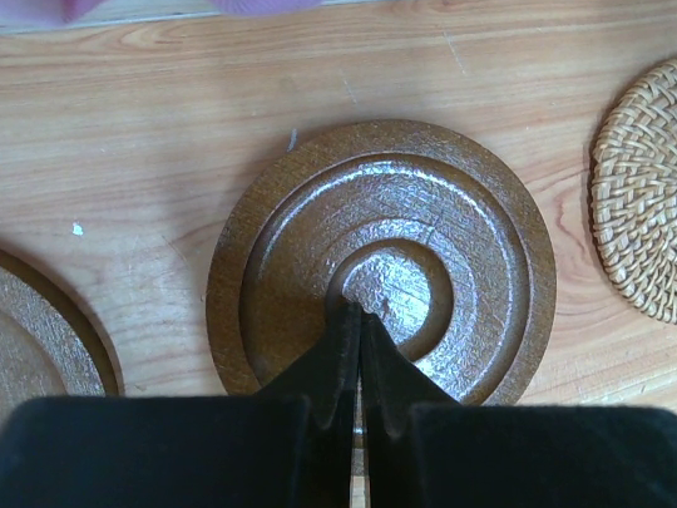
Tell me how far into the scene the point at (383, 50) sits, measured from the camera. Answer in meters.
The point at (383, 50) sits about 0.15 m away.
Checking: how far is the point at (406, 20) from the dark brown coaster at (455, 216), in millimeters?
It comes to 60 mm.
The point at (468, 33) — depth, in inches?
Estimated at 6 in.
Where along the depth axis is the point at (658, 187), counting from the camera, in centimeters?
17 cm or so.
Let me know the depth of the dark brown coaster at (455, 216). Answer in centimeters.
15 cm or so.
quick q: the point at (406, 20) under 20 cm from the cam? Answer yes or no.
yes
